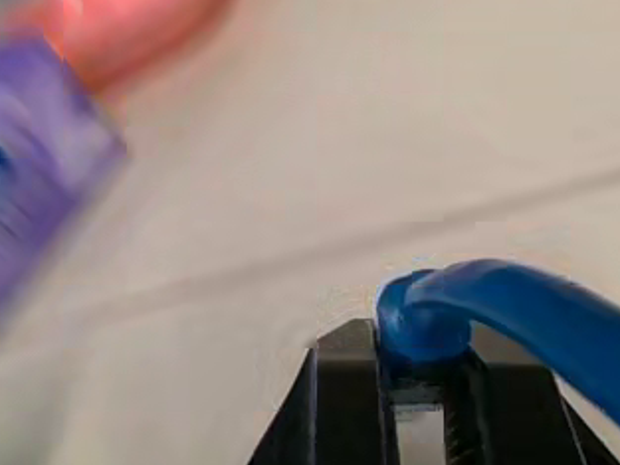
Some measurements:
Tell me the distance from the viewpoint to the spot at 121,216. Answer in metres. 0.282 metres.
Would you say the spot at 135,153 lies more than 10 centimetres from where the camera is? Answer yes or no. Yes.
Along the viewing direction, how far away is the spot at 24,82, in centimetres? 30.9 centimetres.
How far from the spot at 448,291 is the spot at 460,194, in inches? 6.0 inches.
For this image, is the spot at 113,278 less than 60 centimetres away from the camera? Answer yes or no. Yes.
